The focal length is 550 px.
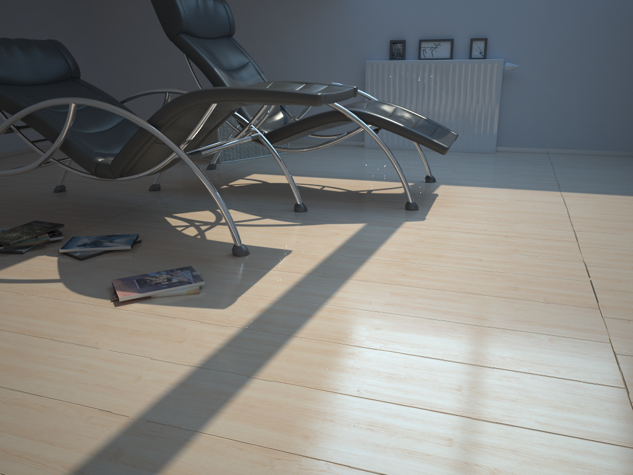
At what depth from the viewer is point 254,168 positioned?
171 inches

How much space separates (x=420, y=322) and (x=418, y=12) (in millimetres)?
3852

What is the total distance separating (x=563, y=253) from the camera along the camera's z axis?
7.89ft

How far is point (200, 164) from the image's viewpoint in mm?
4533

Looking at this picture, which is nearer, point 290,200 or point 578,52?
point 290,200

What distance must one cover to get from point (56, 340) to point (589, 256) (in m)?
2.10

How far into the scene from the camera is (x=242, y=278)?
2177 mm

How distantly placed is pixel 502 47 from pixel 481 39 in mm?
197

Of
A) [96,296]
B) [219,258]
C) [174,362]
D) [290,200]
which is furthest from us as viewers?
[290,200]

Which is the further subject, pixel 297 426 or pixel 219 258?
pixel 219 258

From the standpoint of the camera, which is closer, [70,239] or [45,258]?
[45,258]

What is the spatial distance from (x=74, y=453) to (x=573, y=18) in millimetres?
4778

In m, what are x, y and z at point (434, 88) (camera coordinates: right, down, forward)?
(1.05, -1.32, 4.88)

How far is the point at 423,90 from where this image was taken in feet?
16.1

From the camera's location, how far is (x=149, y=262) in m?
2.36

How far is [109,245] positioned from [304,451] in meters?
1.63

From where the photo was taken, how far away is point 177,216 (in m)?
3.04

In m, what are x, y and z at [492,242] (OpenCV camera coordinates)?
(0.82, 0.02, 2.56)

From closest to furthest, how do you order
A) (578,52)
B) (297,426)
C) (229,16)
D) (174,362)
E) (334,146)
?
(297,426), (174,362), (229,16), (578,52), (334,146)

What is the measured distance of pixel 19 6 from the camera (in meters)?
5.02

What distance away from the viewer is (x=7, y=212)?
10.4 ft

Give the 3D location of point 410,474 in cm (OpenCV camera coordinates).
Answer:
(19, 49, 114)

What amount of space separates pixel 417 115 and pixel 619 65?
6.91 feet
